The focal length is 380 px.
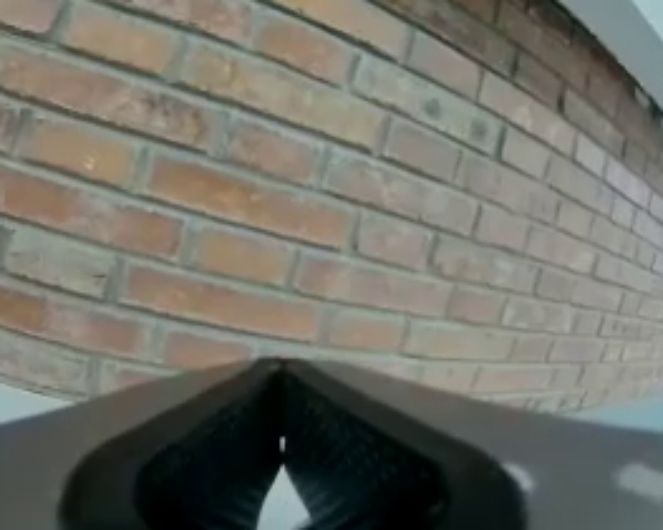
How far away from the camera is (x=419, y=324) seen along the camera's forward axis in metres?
0.504

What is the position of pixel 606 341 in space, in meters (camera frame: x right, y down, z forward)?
(0.592, 0.187, 0.761)

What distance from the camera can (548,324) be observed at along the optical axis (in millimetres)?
634

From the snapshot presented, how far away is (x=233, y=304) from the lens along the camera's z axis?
391 millimetres

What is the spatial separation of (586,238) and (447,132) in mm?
377

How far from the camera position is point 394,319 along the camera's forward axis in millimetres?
484

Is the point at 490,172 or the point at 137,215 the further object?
the point at 490,172

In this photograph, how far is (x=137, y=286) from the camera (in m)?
0.346

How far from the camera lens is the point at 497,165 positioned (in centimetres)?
48.4

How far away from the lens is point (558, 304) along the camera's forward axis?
63.1 cm

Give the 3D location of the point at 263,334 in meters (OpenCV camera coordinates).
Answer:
(-0.073, 0.077, 0.416)

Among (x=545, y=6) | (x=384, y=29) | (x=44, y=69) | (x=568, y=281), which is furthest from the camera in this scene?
(x=568, y=281)

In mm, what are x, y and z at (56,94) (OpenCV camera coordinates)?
(-244, -142, 261)

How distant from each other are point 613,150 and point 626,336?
463 millimetres

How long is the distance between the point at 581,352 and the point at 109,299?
32.26 inches

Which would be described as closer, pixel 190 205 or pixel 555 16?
pixel 190 205

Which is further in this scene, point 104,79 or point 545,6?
point 545,6

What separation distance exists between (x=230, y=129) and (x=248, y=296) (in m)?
0.172

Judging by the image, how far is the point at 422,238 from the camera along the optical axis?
1.523 feet

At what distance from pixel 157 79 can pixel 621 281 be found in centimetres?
90.2

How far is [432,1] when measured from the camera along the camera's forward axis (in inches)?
14.75

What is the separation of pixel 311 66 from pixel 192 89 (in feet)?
0.402

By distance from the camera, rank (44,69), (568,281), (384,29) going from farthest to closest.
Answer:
(568,281) → (384,29) → (44,69)
